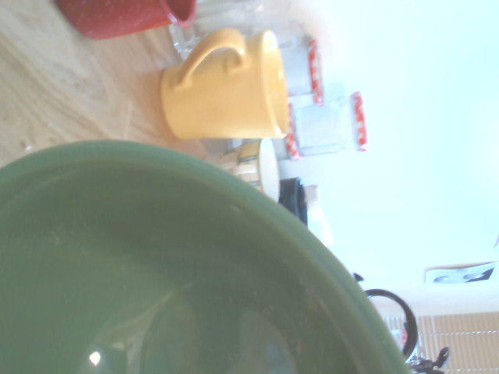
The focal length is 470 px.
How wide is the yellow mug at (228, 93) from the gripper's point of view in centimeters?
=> 13.1 centimetres
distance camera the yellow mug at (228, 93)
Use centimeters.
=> 43.1 centimetres
